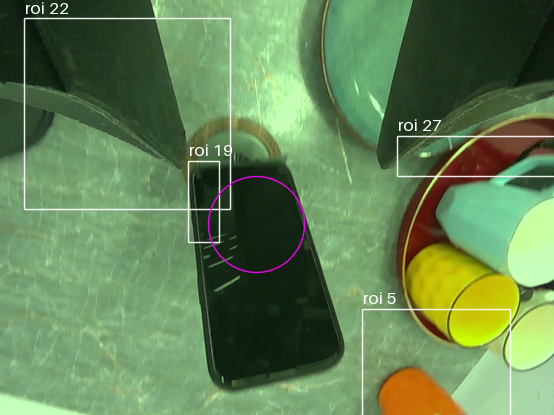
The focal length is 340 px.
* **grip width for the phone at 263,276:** 7.5 centimetres.
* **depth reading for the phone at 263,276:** 20.3 centimetres.
